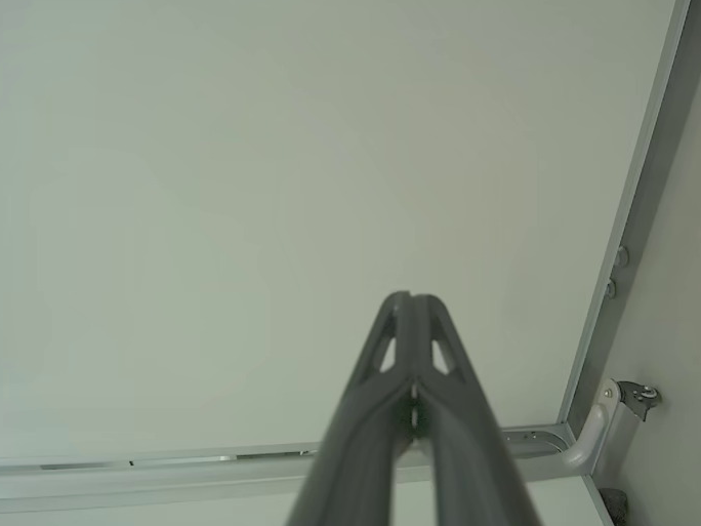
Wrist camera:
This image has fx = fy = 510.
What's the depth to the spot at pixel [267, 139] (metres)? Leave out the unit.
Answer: 0.680
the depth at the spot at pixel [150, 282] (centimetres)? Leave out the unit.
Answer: 78.8
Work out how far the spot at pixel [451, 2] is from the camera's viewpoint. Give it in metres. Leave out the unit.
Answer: 0.589
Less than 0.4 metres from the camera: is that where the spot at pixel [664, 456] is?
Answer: No
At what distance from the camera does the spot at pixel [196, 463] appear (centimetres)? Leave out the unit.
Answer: 96.3
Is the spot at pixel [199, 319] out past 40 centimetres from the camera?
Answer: Yes
